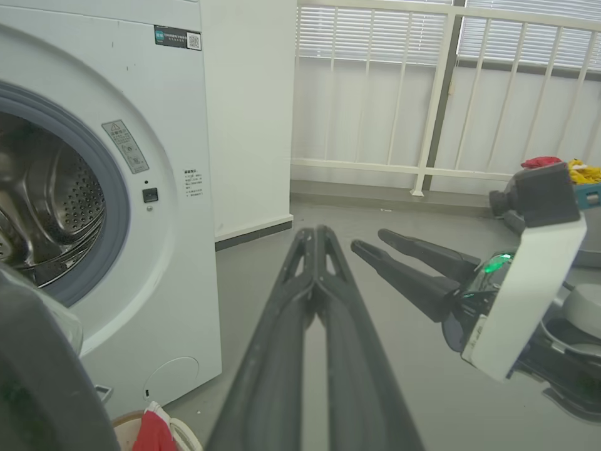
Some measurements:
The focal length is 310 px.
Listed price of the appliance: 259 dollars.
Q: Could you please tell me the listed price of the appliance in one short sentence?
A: The listed price is 259 dollars.
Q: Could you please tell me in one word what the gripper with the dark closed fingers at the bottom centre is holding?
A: Nothing
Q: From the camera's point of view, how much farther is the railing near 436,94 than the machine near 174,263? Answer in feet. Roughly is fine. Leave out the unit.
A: 4
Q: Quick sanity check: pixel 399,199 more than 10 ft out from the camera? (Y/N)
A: N
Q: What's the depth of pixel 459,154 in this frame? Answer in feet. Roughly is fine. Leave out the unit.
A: 6
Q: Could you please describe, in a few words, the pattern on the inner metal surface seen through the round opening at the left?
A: Small round perforations
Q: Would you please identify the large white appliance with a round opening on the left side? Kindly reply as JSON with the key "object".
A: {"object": "washing machine"}
